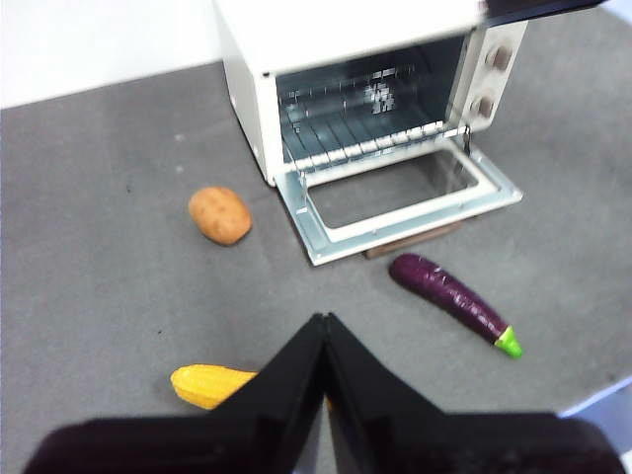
Question: check: width of the potato at (x=220, y=214) < 3.4 inches?
Answer: Yes.

Question: How far should the jaws open to grab the eggplant in inches?
Answer: I'd put it at 1.4 inches.

Question: Is it the yellow corn cob or the potato at (x=220, y=214) that's closer to the camera?
Answer: The yellow corn cob, it seems.

Question: How far does the eggplant extend at its longest in inches?
Answer: 6.1 inches, roughly.

Question: How far apart are the yellow corn cob at (x=202, y=385) and the eggplant at (x=418, y=274) in real space, point to point in inches?
Answer: Straight line: 10.3 inches.

